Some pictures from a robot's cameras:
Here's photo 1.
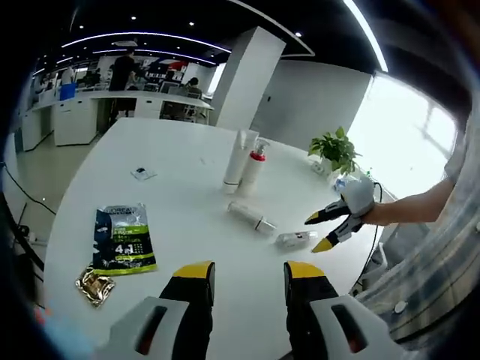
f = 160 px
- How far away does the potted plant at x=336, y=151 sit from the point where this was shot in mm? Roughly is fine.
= 931
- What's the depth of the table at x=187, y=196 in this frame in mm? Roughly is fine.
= 371
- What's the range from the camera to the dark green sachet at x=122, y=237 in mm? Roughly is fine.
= 203
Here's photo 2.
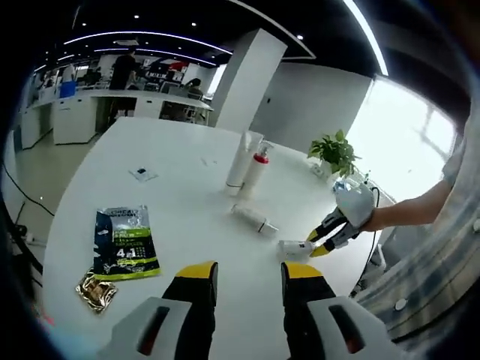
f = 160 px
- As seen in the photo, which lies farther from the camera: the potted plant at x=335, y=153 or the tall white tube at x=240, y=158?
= potted plant
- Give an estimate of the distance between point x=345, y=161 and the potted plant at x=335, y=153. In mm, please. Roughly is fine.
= 94
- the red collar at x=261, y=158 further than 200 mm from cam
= Yep.
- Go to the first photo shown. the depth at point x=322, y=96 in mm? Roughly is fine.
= 2296
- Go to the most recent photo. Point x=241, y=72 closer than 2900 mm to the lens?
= Yep.
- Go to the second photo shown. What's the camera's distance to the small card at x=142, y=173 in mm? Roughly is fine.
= 360
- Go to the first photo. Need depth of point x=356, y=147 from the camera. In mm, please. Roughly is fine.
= 2020
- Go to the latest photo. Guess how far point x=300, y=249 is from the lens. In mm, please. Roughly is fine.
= 328
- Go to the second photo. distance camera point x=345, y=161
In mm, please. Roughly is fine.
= 938
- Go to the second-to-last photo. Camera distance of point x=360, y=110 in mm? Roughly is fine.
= 1843
